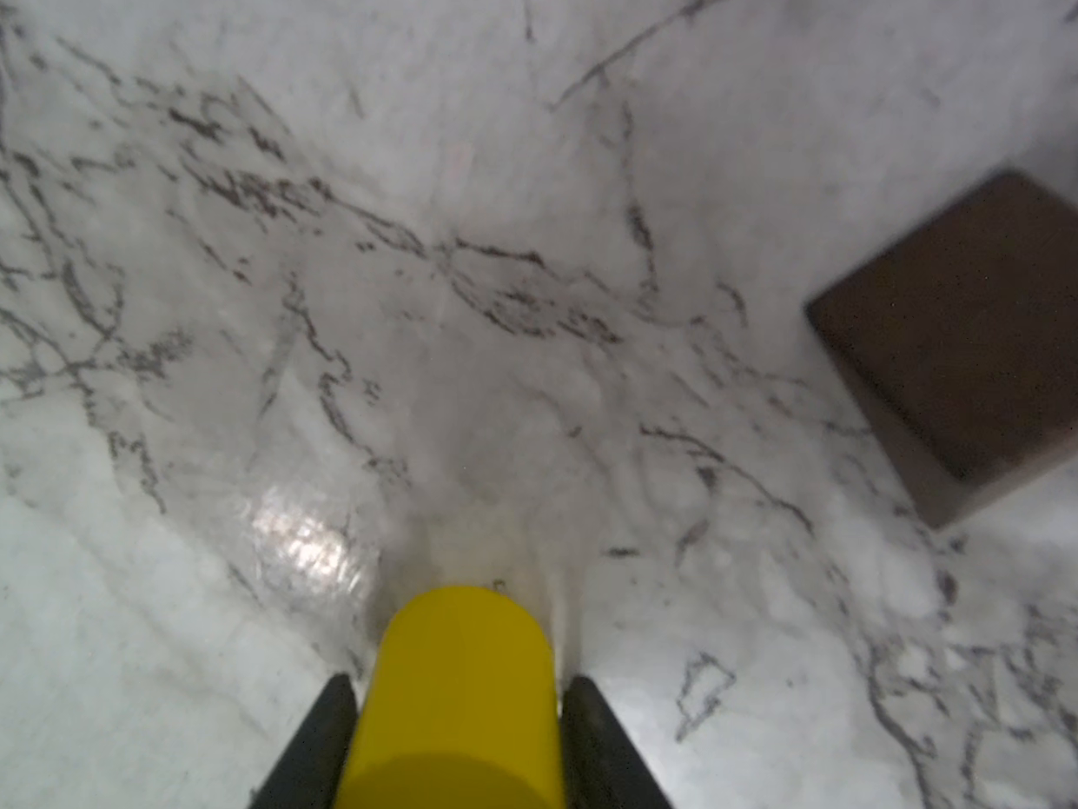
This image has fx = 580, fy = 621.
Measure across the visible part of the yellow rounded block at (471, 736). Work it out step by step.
Physical span ≈ 2.7 cm
Opposite edges: (353, 736), (558, 736)
Span in pixels = 558 − 353 = 205 px
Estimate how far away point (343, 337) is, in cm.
8.8
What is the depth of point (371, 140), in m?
0.081
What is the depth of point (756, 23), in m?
0.073
